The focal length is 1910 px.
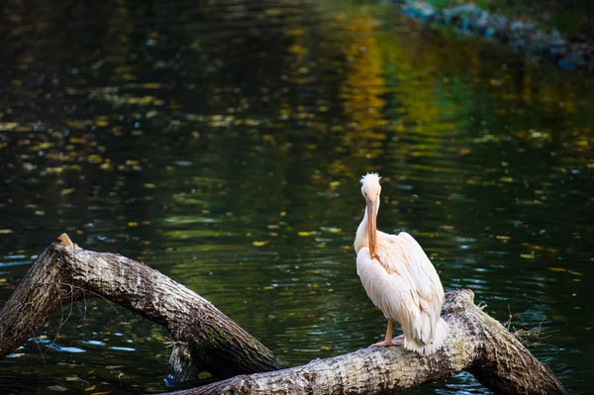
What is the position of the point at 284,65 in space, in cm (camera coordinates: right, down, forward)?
(-31, -326, 4731)

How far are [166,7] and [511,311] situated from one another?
2196 inches

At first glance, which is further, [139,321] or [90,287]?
[139,321]

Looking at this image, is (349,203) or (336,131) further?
(336,131)

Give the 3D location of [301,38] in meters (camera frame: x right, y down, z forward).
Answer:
(0.13, -4.67, 55.97)

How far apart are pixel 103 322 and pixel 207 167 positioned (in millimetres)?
11281

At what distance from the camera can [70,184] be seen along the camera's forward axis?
27.3m

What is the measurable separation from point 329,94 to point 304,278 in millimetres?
21008

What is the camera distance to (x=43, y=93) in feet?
132

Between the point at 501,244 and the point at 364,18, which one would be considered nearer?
the point at 501,244

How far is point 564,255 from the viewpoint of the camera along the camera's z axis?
68.4 feet

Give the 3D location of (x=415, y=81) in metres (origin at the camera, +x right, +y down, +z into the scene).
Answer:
(2.71, -2.65, 43.66)

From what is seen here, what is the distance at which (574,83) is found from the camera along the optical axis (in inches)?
1660

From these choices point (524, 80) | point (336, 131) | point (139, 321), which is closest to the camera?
point (139, 321)

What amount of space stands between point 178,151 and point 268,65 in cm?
1640

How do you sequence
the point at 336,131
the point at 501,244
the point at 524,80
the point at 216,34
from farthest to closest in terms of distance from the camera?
1. the point at 216,34
2. the point at 524,80
3. the point at 336,131
4. the point at 501,244

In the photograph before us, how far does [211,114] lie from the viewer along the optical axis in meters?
36.8

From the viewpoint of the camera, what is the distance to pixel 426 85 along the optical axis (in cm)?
4253

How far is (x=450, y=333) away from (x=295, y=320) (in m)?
4.47

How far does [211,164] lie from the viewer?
96.1ft

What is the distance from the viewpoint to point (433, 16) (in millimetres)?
67812

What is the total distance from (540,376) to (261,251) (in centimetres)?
768

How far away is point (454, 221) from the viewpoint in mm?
23328
